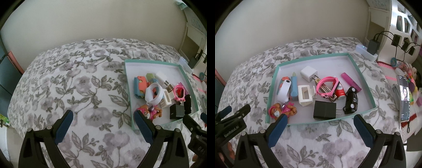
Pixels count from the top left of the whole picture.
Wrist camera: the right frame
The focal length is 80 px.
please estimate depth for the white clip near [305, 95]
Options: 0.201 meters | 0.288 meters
0.201 meters
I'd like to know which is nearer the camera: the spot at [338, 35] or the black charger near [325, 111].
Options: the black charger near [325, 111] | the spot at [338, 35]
the black charger near [325, 111]
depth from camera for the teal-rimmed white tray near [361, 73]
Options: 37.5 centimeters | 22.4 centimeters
22.4 centimeters
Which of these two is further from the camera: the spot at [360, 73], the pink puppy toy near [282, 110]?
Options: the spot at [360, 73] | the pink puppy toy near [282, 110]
the spot at [360, 73]
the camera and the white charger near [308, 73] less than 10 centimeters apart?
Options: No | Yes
No
